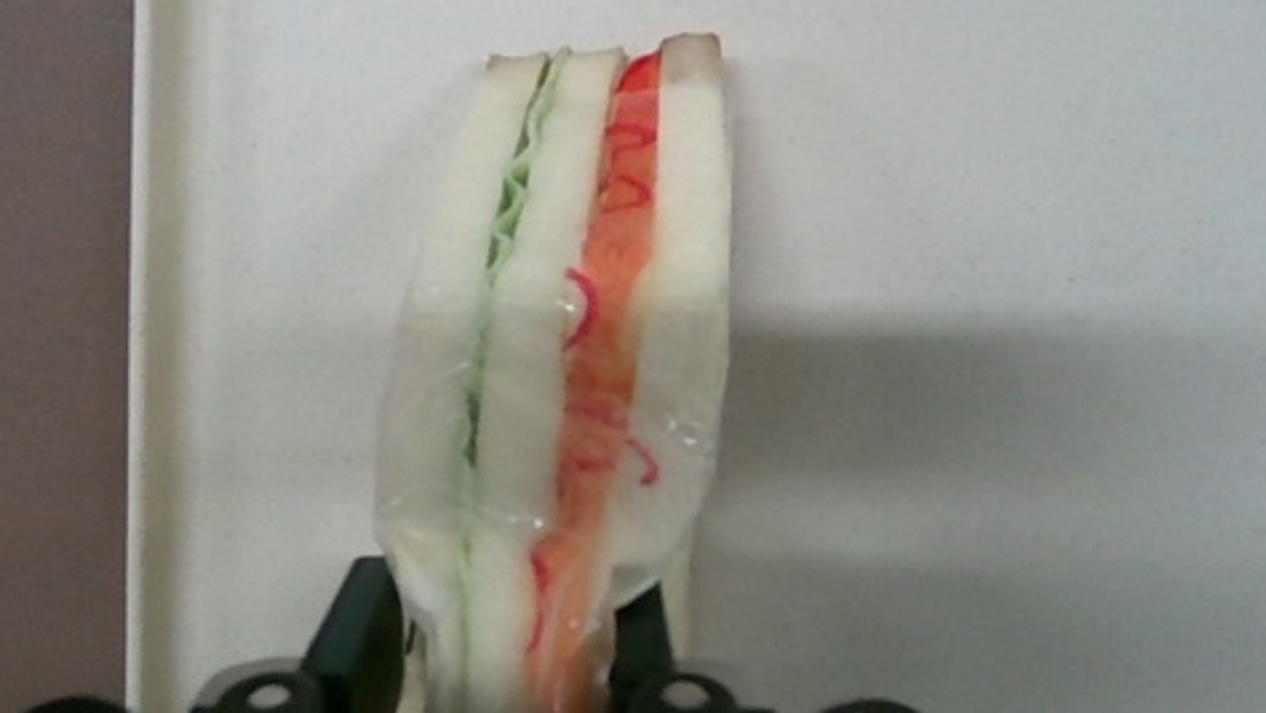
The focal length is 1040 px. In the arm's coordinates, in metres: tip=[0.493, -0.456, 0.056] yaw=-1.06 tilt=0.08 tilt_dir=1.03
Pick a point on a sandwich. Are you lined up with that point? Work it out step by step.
Sandwich: at (564, 401)
Going straight down, the gripper lands at: (507, 612)
Offset right in the picture: about 0.011 m
Offset up in the picture: about 0.038 m
Picture right, in the arm's axes = (cos(yaw), sin(yaw)) = (cos(-1.06), sin(-1.06)) = (0.489, -0.872)
Picture up, in the arm's axes = (-sin(yaw), cos(yaw)) = (0.872, 0.489)
Move = offset right * picture right + offset up * picture up = 0.011 * (0.489, -0.872) + 0.038 * (0.872, 0.489) = (0.039, 0.009) m
New position = tip + move = (0.493, -0.456) + (0.039, 0.009) = (0.532, -0.447) m
Distance to move = sqrt(0.039^2 + 0.009^2) = 0.040 m
Lined up (within 0.02 m)? 0.040 >= 0.02, so no
